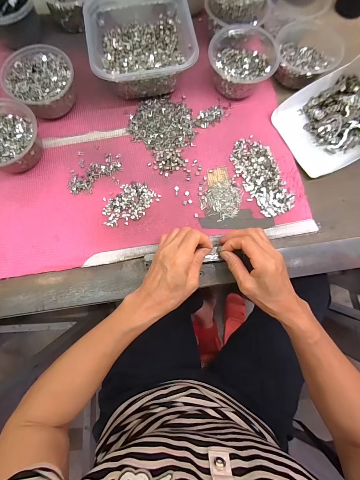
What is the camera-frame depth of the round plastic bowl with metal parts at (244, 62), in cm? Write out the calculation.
Opposite edges: (243, 24), (243, 99)
Real size parallel to the image plane ~ 13.3 cm
Size in pixels = 99 - 24 = 75 px
Focal length ~ 230 px
Distance = focal length * real size / size in pixels = 230 * 13.3 / 75 = 40.8 cm
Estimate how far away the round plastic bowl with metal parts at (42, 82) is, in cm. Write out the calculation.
Opposite edges: (0, 80), (73, 80)
Real size parallel to the image plane ~ 12.9 cm
Size in pixels = 73 - 0 = 73 px
Distance = focal length * real size / size in pixels = 230 * 12.9 / 73 = 40.6 cm
